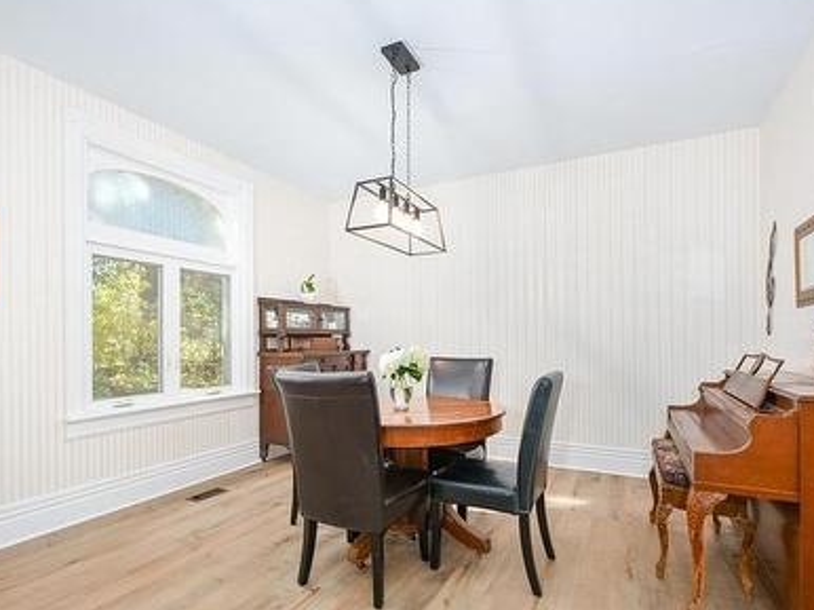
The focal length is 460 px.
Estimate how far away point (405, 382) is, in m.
2.58
